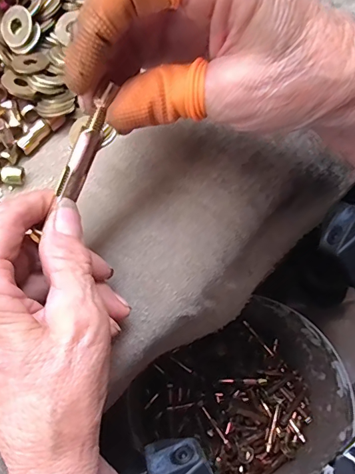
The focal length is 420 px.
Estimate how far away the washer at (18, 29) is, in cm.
24.4
